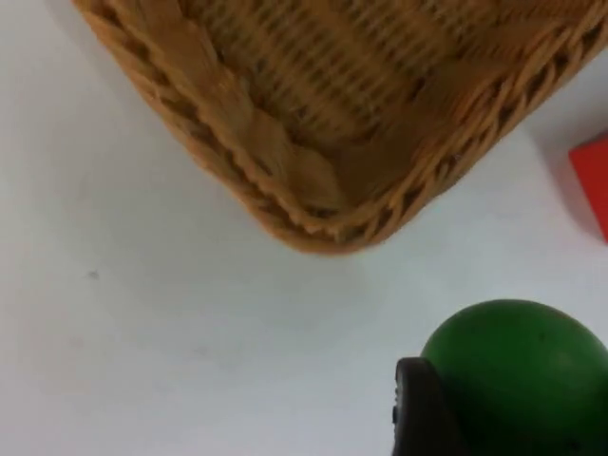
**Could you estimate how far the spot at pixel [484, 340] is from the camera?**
111 millimeters, roughly.

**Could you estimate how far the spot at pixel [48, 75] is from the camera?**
265 millimeters, roughly.

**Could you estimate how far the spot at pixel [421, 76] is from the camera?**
252 millimeters, roughly.

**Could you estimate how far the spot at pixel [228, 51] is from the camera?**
252 millimeters, roughly.

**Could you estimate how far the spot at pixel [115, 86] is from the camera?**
265 millimeters, roughly.

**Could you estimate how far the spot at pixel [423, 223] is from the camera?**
265 millimeters, roughly.

